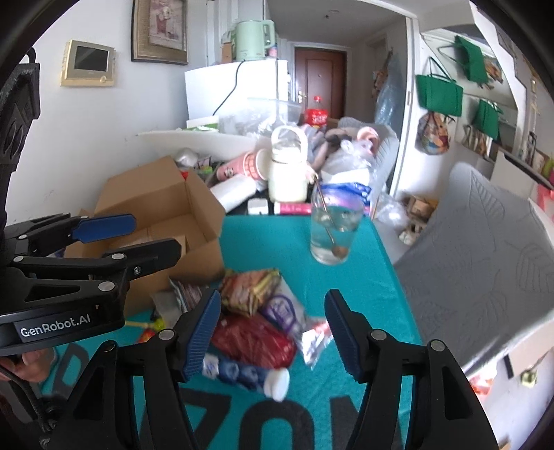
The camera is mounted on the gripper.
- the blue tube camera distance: 0.174 m
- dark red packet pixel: (253, 341)
